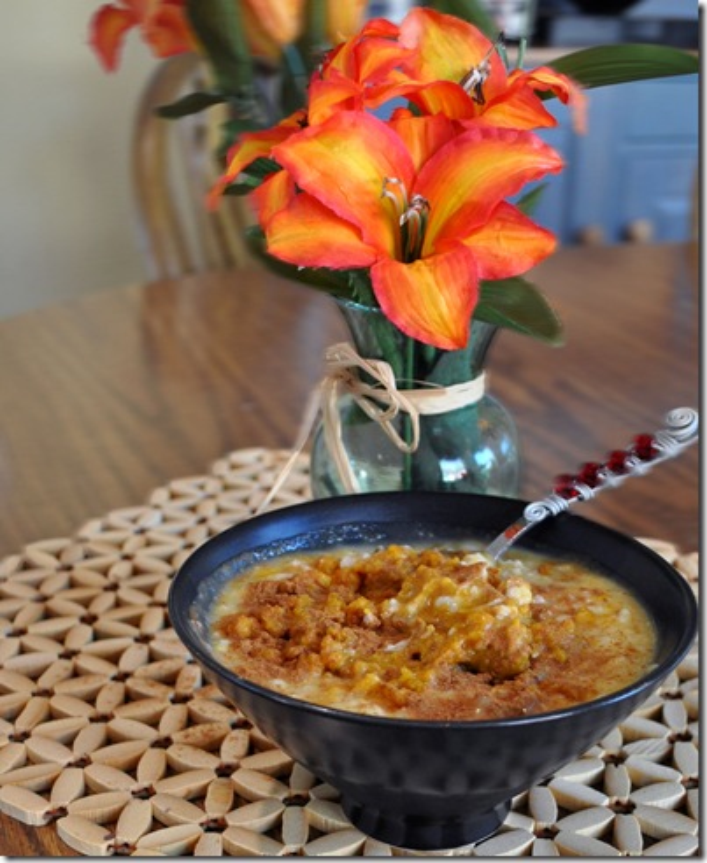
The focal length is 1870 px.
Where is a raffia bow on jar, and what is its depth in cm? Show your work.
Location: (376, 407)
Edges: (258, 507), (485, 372)
Span in pixels = √((485 − 258)² + (507 − 372)²) = 264 px
True span ≈ 9.3 cm
Distance = focal length × true span ÷ span in pixels = 1870 × 9.3 ÷ 264 = 65.9 cm
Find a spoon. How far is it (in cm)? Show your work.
Location: (606, 474)
Edges: (486, 549), (699, 418)
Span in pixels = √((699 − 486)² + (549 − 418)²) = 250 px
True span ≈ 8.3 cm
Distance = focal length × true span ÷ span in pixels = 1870 × 8.3 ÷ 250 = 62.1 cm
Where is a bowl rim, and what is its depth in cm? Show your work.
Location: (425, 723)
Edges: (167, 602), (693, 639)
Span in pixels = √((693 − 167)² + (639 − 602)²) = 527 px
True span ≈ 14.9 cm
Distance = focal length × true span ÷ span in pixels = 1870 × 14.9 ÷ 527 = 52.9 cm
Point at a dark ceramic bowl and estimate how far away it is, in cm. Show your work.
Location: (406, 751)
Edges: (179, 635), (658, 683)
Span in pixels = √((658 − 179)² + (683 − 635)²) = 481 px
True span ≈ 14.0 cm
Distance = focal length × true span ÷ span in pixels = 1870 × 14.0 ÷ 481 = 54.4 cm
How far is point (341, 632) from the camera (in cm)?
56.8
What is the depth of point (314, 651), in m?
0.566
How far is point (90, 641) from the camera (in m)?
0.677
